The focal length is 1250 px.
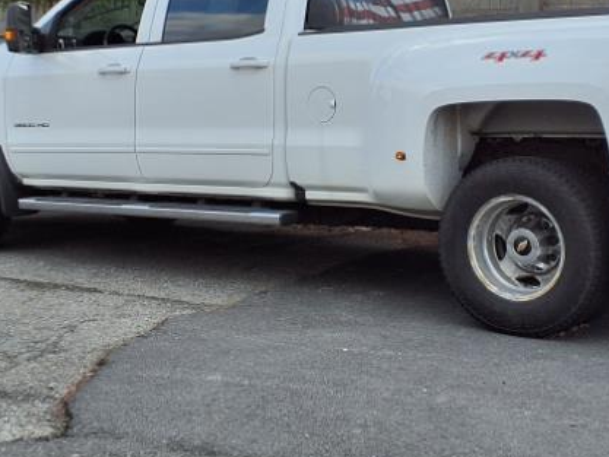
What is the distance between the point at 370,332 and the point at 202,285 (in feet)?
5.40

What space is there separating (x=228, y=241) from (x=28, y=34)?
7.08ft

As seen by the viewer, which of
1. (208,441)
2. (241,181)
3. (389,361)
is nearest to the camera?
(208,441)

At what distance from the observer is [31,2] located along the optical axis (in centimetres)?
1264

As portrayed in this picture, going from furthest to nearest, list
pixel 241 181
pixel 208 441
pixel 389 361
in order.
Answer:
pixel 241 181 → pixel 389 361 → pixel 208 441

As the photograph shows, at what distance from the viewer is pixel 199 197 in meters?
7.70

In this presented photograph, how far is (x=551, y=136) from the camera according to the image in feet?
20.2

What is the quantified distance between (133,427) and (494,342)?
2.01m

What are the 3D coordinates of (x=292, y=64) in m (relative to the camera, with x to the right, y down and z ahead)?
(-0.06, -0.91, 6.90)

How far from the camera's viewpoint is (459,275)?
6.17m

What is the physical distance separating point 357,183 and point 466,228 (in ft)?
2.61

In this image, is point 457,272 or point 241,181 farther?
point 241,181

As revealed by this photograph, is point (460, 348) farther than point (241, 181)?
No

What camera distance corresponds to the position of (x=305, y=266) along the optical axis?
8251 mm

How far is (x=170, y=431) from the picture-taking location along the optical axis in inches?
183

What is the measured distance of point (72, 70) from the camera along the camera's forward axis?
320 inches

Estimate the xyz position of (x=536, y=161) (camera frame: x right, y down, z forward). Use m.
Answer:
(1.12, -0.32, 6.00)

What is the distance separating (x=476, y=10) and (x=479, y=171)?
3.66 metres

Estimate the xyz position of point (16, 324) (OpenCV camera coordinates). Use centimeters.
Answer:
(-146, 49, 645)

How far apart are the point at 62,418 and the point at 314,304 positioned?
93.8 inches

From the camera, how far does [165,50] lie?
7.63 metres

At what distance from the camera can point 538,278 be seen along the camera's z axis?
6.08 metres

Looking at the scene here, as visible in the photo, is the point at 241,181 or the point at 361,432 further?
the point at 241,181
